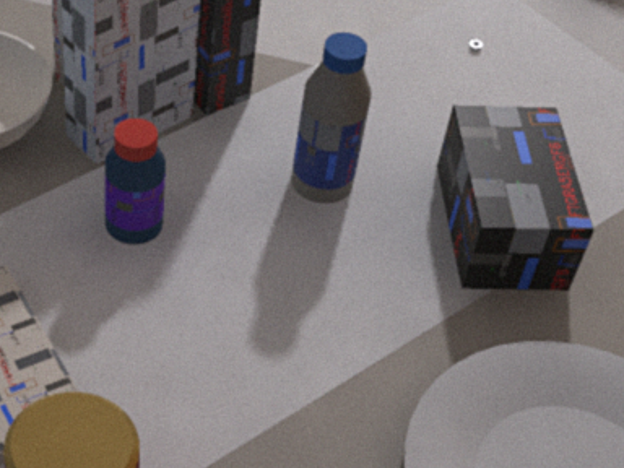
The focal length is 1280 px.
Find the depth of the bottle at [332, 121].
36.4 in.

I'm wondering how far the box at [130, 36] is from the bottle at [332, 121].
6.2 in.

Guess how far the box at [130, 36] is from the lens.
36.3 in.

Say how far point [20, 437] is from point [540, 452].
13.8 in.

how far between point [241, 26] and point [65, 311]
10.4 in.

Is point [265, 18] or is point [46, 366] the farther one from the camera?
Point [265, 18].

